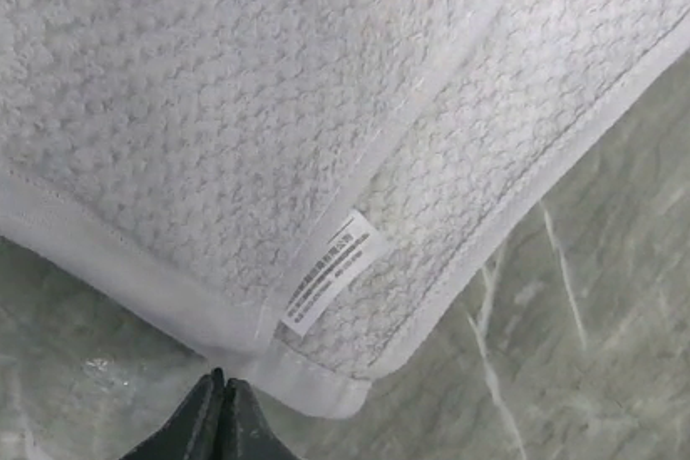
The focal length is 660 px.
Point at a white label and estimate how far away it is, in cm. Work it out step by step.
Location: (357, 245)
Edge pixels: (284, 316), (372, 228)
Size in pixels = sqrt((372 - 284)^2 + (316 - 228)^2) = 124 px
Physical size: about 2.9 cm
Depth = focal length * physical size / size in pixels = 660 * 2.9 / 124 = 15.4 cm
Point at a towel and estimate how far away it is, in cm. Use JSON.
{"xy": [175, 101], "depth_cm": 12.7}
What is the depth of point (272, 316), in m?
0.151
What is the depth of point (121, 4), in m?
0.118
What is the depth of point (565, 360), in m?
0.194
